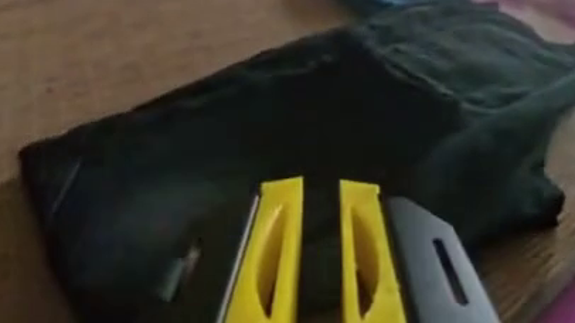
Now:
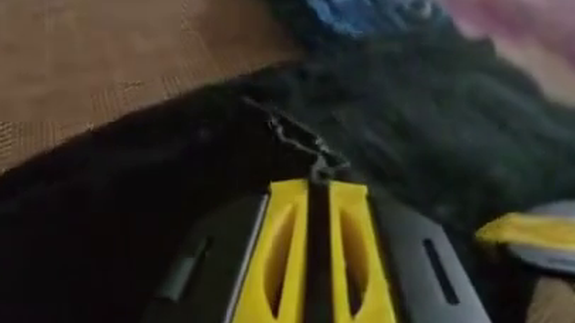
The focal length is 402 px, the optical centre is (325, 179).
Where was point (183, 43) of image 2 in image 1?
[272, 15]
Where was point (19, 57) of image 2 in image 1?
[147, 27]
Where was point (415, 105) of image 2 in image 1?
[449, 43]
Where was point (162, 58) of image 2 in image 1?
[261, 24]
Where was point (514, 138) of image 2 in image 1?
[521, 60]
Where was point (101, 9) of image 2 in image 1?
out of view
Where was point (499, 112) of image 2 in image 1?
[508, 46]
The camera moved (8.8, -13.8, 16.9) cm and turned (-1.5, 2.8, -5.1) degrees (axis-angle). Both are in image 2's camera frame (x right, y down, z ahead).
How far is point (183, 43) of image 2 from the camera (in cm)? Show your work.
Same point in image 1: (272, 15)
Lens distortion: too large to triangulate
Depth by eye ~ 49.5 cm
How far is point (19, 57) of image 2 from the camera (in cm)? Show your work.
Same point in image 1: (147, 27)
Lens distortion: too large to triangulate
Depth by eye ~ 40.7 cm
